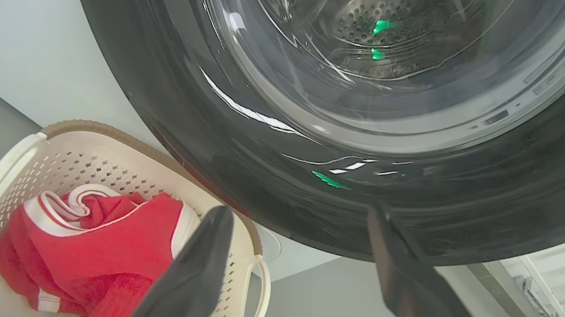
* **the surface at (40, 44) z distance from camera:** 37.7 centimeters
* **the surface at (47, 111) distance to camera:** 44.0 centimeters
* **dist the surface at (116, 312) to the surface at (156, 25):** 26.9 centimeters
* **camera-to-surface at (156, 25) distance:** 30.4 centimeters
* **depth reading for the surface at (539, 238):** 27.6 centimeters
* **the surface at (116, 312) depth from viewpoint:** 33.6 centimeters
